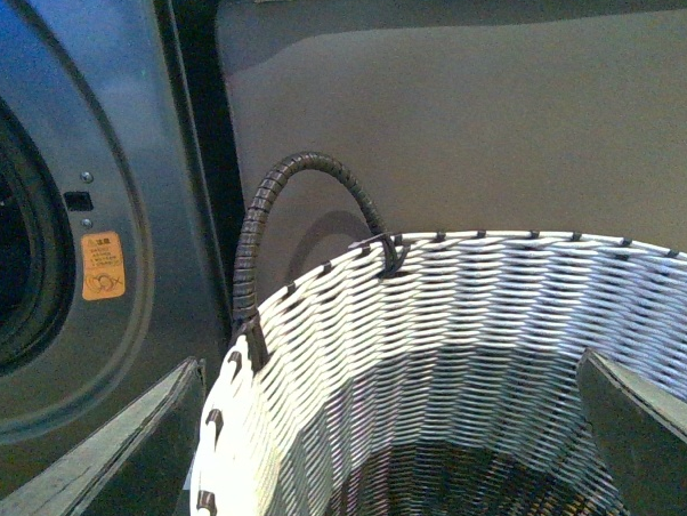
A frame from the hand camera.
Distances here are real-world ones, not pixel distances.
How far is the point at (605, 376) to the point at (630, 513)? Close to 2.4 cm.
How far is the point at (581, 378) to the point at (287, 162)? Close to 21.0 cm.
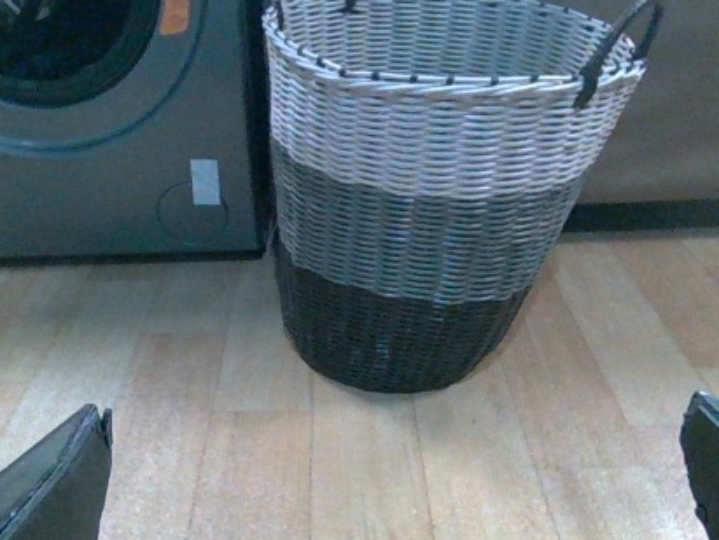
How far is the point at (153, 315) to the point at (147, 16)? Close to 40.9 cm.
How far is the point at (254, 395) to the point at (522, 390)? Close to 33.3 cm.
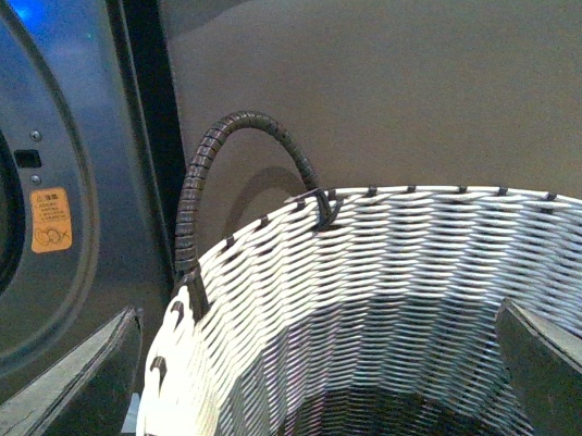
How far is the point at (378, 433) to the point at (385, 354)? Close to 10.2 cm.
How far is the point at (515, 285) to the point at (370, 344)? Close to 14.5 cm.
